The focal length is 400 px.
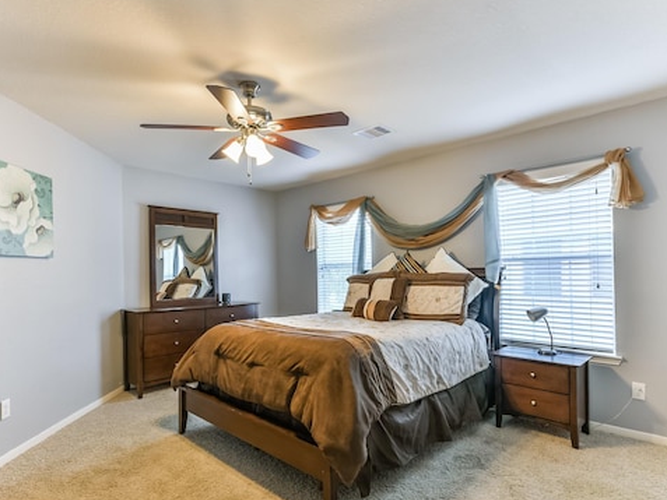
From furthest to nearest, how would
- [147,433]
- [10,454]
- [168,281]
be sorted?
[168,281], [147,433], [10,454]

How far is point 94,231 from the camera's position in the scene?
3.57 metres

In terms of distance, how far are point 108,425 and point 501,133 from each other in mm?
4112

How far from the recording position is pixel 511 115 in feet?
10.5

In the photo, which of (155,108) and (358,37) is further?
(155,108)

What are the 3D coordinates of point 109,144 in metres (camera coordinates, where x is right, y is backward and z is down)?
(-2.04, -3.53, -0.96)

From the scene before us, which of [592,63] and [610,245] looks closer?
[592,63]

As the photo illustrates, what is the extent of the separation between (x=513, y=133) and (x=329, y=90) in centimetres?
185

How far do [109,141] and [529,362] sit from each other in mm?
3896

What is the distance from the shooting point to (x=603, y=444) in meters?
2.81

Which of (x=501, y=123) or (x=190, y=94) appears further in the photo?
(x=501, y=123)

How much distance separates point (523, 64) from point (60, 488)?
361cm

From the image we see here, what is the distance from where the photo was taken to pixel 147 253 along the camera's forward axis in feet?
14.2

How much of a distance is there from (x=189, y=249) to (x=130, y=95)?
2.35 m

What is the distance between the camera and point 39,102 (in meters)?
2.64

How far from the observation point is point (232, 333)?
8.83ft

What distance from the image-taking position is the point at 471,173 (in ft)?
12.7

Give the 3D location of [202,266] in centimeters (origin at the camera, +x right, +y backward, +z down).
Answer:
(-162, -476, 20)

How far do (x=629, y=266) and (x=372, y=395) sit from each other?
2.25 metres

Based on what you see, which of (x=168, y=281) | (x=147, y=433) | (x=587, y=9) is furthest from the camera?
(x=168, y=281)

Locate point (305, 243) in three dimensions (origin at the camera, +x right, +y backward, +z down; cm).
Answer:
(-39, -529, -7)

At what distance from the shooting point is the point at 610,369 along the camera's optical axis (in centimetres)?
308

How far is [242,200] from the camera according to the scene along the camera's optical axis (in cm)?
539
